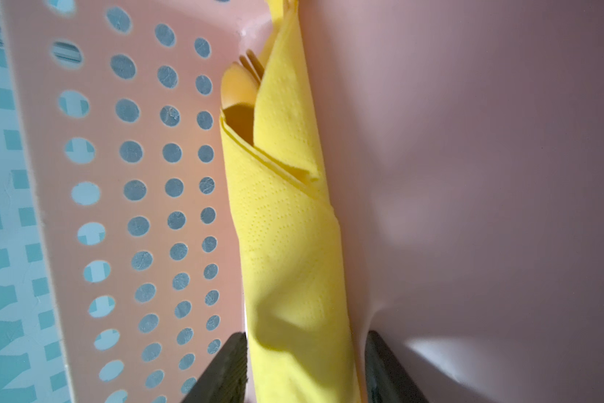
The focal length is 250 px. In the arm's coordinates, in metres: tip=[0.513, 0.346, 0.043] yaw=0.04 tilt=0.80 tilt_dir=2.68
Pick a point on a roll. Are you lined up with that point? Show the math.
Roll: at (291, 235)
Spot straight below the gripper: (303, 349)
Error right in the image ~ 0.000 m
Error up in the image ~ 0.043 m
Image right, in the arm's axes = (cos(yaw), sin(yaw)) = (cos(0.04), sin(0.04)) = (0.999, 0.040)
Image up, in the arm's axes = (-sin(yaw), cos(yaw)) = (-0.040, 0.999)
Move = error right * image right + error up * image up = 0.000 * (0.999, 0.040) + 0.043 * (-0.040, 0.999) = (-0.002, 0.043) m
New position = tip + move = (0.513, 0.346) + (-0.002, 0.043) = (0.511, 0.389) m
Distance to move = sqrt((-0.002)**2 + 0.043**2) = 0.043 m
Lined up (within 0.02 m)? 0.043 >= 0.02, so no
